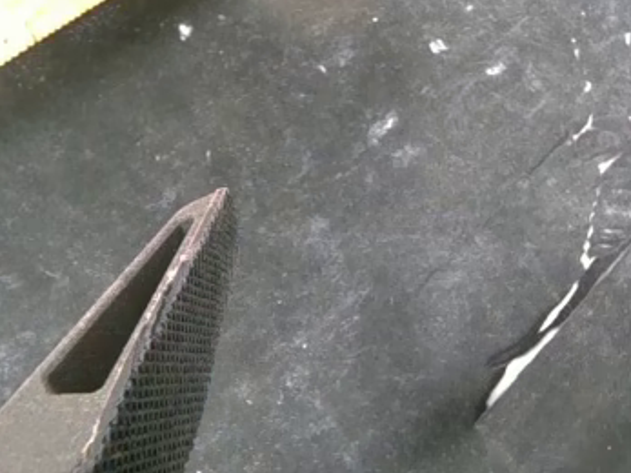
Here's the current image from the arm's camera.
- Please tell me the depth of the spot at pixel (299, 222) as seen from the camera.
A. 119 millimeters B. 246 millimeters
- B
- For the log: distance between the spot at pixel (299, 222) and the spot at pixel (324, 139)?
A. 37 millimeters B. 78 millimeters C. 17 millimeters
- A
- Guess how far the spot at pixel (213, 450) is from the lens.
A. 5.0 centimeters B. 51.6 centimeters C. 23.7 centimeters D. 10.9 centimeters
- C
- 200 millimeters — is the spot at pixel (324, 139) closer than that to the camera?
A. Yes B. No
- B
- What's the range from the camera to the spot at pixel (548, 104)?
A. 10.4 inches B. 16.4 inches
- A
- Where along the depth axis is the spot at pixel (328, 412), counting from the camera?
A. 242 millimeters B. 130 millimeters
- A
